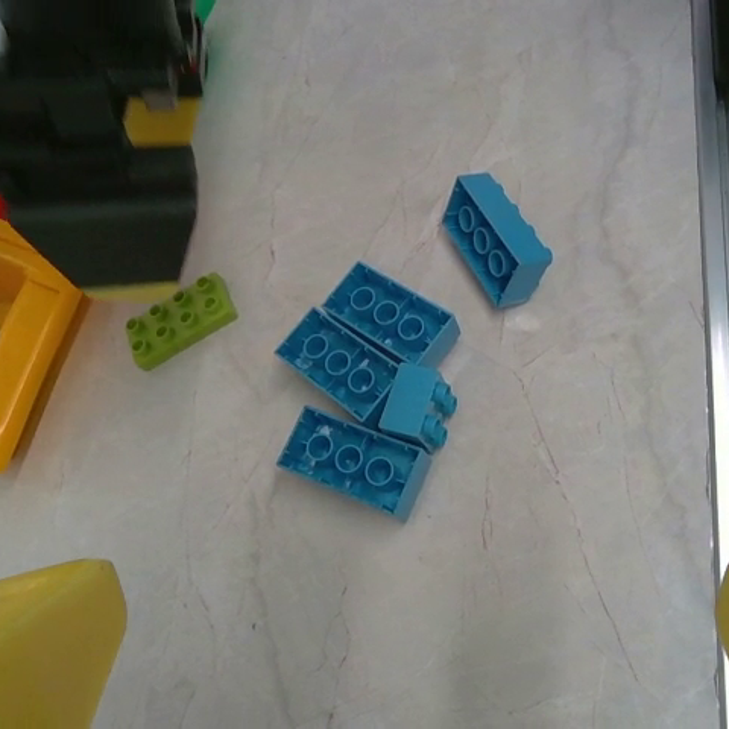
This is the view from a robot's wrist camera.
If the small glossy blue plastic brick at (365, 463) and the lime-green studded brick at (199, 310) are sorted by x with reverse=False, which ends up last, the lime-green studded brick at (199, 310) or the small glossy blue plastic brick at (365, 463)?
the small glossy blue plastic brick
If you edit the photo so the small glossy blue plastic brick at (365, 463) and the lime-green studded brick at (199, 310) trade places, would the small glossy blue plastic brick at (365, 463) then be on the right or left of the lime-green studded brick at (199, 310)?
left
